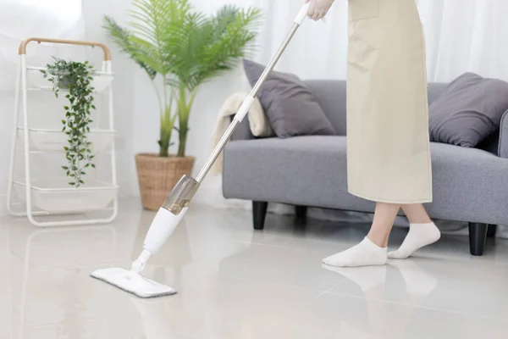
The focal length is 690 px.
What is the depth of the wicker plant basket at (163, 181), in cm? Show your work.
Opposite edges: (134, 159), (195, 159)
Physical span ≈ 29.8 cm
Span in the image = 195 - 134 = 61 px
Depth = focal length × physical span / span in the image = 690 × 29.8 / 61 = 337.1 cm
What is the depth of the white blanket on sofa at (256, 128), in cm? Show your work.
Opposite edges: (257, 97), (211, 172)
Physical span ≈ 38.2 cm
Span in the image = √((257 - 211)² + (172 - 97)²) = 88 px
Depth = focal length × physical span / span in the image = 690 × 38.2 / 88 = 299.5 cm
